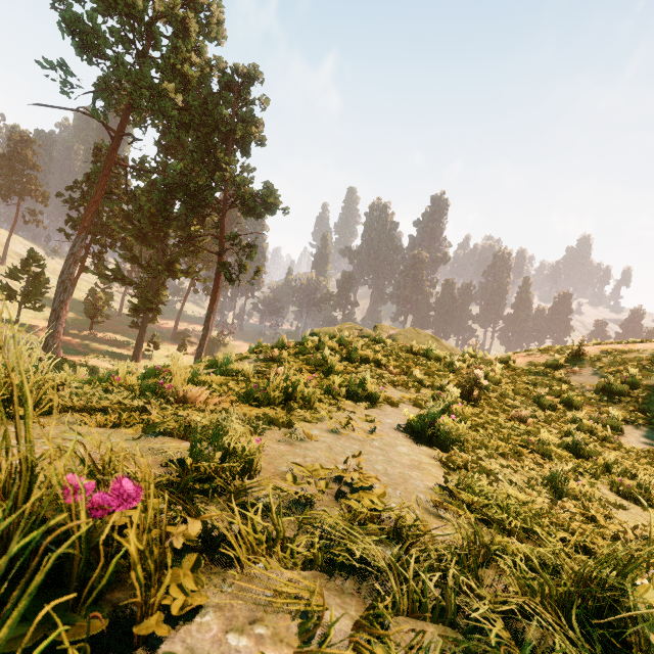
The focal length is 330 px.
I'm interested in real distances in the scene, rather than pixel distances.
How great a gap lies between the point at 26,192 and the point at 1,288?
135 feet

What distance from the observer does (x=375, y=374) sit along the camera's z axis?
727 cm

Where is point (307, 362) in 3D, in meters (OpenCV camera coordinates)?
(-0.49, 0.86, 8.02)

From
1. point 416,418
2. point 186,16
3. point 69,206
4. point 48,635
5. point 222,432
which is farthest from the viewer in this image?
point 69,206

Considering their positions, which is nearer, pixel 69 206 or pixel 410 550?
pixel 410 550

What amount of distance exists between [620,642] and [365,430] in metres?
2.57

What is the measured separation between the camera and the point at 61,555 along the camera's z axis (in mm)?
690

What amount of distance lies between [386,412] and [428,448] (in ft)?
4.41

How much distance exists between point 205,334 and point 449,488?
103 feet

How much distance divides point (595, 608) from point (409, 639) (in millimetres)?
914

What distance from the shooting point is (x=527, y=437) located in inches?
200

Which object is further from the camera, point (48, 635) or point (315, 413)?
point (315, 413)

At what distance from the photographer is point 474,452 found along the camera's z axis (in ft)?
12.6

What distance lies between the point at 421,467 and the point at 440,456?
73 centimetres

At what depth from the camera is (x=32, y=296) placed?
3459cm

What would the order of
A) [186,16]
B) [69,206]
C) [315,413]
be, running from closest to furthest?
[315,413] → [186,16] → [69,206]

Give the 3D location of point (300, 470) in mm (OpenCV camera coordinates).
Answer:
(-156, 861, 1962)

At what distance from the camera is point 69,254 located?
91.8ft

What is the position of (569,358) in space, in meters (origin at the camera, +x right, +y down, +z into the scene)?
(9.16, 1.18, 12.34)

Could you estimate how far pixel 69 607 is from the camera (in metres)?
0.57

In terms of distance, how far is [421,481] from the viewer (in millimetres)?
2426

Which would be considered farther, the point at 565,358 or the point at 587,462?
the point at 565,358

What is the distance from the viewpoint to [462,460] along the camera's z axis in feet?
10.3
